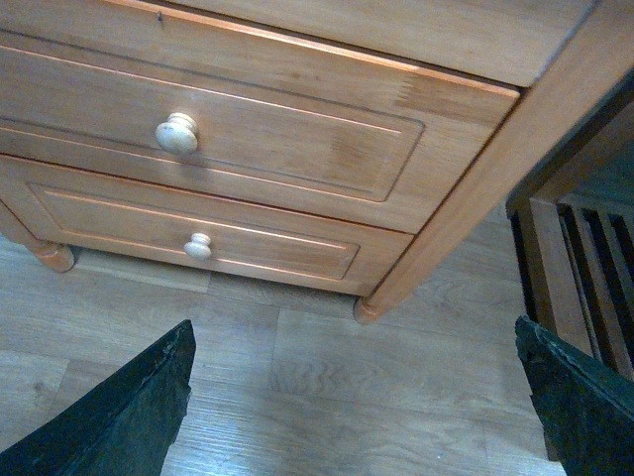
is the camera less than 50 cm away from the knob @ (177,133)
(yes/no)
yes

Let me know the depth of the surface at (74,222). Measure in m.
0.384 m

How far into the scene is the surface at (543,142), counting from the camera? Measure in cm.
22.8 cm

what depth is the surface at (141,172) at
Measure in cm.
29.8 cm

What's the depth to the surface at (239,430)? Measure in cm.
46.5 cm

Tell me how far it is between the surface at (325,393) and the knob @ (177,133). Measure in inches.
15.1 in

